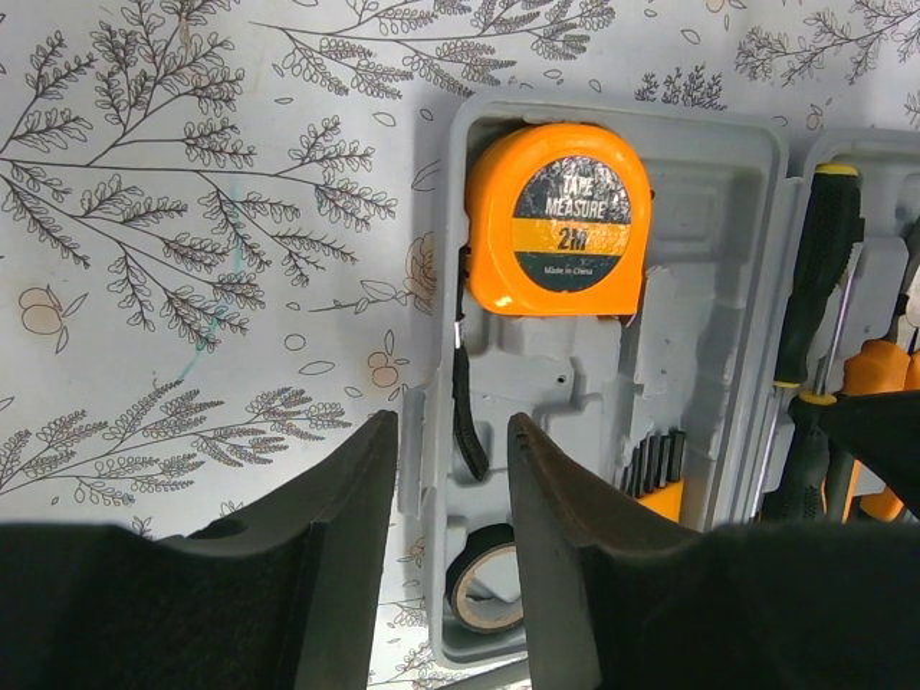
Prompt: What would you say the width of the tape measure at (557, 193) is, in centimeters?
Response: about 5.9 cm

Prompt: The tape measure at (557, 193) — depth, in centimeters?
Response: about 16.7 cm

